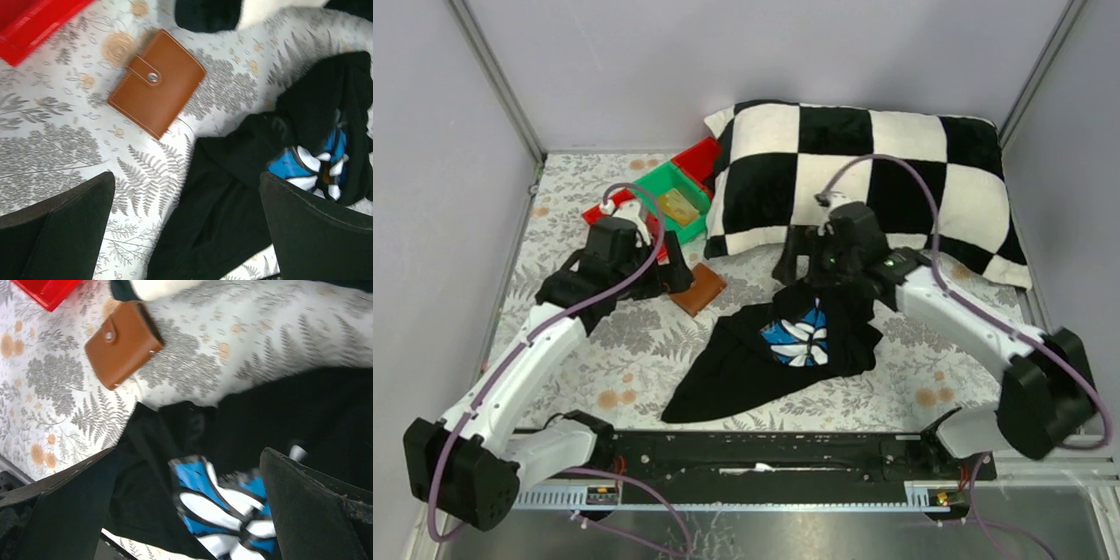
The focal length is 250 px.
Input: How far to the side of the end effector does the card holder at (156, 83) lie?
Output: Left: 38 millimeters.
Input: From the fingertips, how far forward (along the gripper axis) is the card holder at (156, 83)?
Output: 146 millimeters.
